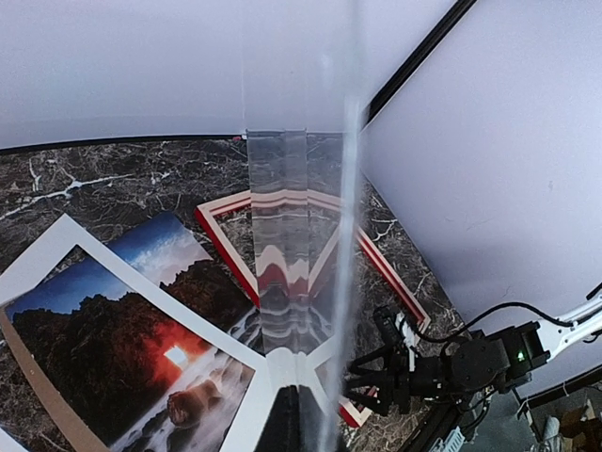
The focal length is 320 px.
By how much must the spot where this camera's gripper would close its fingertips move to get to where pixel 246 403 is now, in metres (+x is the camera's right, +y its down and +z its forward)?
(-0.063, 0.177, 0.286)

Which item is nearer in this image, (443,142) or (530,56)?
(530,56)

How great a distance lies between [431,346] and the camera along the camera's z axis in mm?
640

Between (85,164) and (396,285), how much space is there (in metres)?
0.668

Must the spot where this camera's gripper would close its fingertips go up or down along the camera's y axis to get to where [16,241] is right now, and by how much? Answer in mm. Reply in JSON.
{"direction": "up", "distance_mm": 35}

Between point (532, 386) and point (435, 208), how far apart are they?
619 mm

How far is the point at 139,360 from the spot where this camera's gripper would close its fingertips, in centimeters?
33.1

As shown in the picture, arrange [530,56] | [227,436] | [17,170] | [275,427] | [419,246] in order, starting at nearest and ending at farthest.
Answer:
[275,427] < [227,436] < [17,170] < [530,56] < [419,246]

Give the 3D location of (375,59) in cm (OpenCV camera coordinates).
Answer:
(21.5, -43.5, 74.5)

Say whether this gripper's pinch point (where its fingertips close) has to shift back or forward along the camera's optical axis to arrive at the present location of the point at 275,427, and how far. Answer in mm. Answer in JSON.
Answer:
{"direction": "back", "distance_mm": 26}

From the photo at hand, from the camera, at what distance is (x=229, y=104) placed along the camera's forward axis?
63.1cm

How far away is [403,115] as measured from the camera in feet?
2.904

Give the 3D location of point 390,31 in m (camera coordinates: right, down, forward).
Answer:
(0.241, -0.481, 0.671)

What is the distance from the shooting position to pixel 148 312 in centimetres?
38.3

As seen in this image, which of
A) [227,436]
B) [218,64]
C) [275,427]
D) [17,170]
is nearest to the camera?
[275,427]

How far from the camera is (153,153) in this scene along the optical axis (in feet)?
1.788

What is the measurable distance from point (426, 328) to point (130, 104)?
758 mm

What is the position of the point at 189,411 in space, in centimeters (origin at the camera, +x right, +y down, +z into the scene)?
(-12.6, 22.3, 33.5)

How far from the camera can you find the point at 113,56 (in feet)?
1.294

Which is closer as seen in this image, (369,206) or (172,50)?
(172,50)

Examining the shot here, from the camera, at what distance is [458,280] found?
829 mm

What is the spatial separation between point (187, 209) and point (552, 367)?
100.0cm

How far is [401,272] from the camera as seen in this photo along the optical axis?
73.6 cm

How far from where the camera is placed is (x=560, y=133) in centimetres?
57.2

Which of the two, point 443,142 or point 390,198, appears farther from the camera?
point 390,198

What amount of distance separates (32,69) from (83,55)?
81 millimetres

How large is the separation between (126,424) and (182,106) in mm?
534
